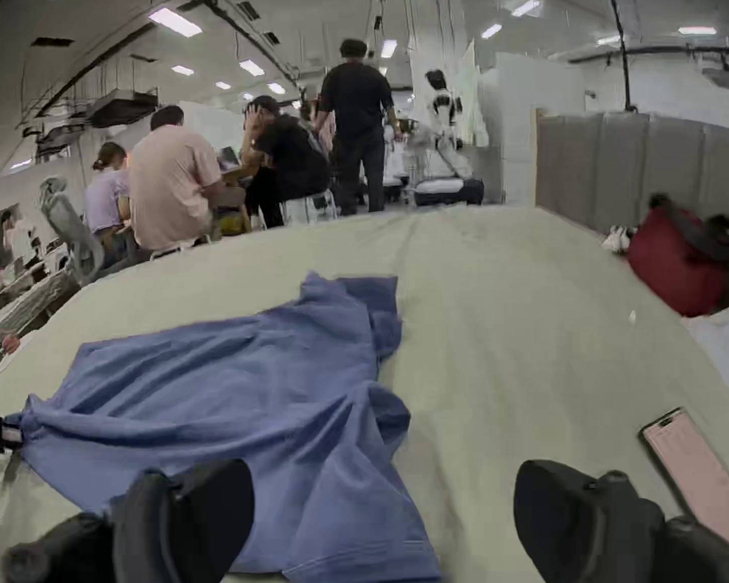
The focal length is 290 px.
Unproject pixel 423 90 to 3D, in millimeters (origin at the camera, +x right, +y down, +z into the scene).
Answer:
(1024, -3836, 4582)

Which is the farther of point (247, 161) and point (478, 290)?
point (247, 161)

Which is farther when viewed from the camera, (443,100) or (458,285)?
(443,100)

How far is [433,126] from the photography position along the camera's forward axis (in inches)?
96.98

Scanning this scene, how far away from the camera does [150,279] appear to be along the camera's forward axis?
736mm

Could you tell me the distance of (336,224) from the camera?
2.828ft

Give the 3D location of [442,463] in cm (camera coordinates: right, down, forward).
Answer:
(5.7, 12.6, 18.1)

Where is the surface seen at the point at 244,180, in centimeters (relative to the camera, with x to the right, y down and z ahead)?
(-82.7, -78.1, 181.7)

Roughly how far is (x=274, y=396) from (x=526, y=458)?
0.747 feet

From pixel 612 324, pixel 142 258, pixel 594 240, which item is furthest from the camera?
pixel 142 258

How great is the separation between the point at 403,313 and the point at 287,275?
27.0 cm

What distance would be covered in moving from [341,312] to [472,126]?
346.1cm

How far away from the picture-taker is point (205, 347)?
33.2 cm

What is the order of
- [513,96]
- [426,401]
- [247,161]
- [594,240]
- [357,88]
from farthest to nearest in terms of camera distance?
[513,96] > [357,88] > [247,161] > [594,240] > [426,401]

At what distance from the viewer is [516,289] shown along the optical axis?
1.295 ft

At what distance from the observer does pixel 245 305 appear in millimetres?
455

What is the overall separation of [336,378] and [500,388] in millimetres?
155

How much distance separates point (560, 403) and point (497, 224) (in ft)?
1.967

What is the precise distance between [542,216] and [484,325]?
2.195 feet

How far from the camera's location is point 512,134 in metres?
2.401

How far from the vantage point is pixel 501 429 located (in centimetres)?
19.7

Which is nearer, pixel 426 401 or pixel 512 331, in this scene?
pixel 426 401

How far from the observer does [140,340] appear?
375mm
